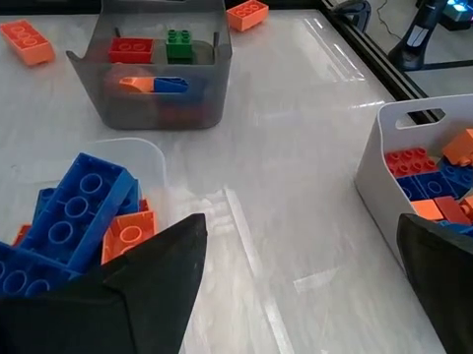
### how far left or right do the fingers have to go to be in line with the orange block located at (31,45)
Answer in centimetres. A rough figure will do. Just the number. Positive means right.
-29

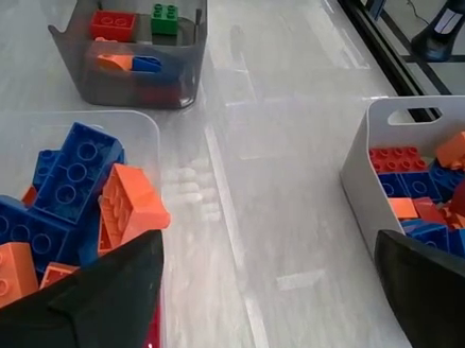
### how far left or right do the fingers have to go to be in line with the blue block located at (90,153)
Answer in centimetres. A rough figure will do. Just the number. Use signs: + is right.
-11

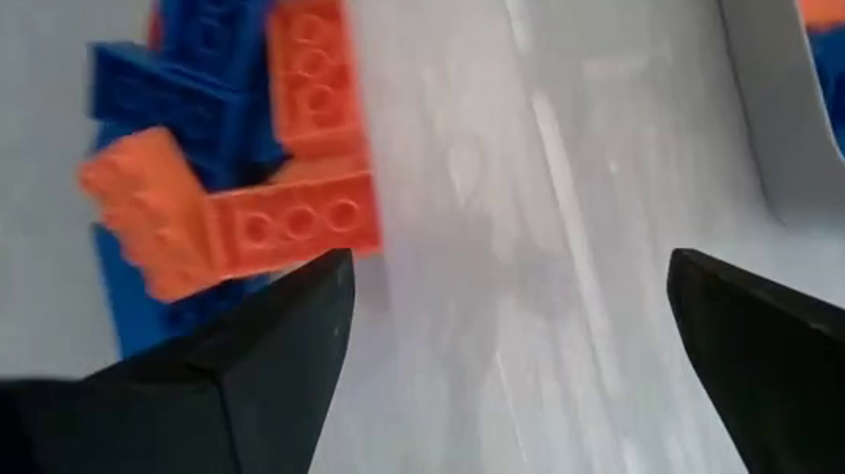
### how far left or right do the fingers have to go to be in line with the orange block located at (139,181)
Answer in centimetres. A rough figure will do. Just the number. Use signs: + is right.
-13

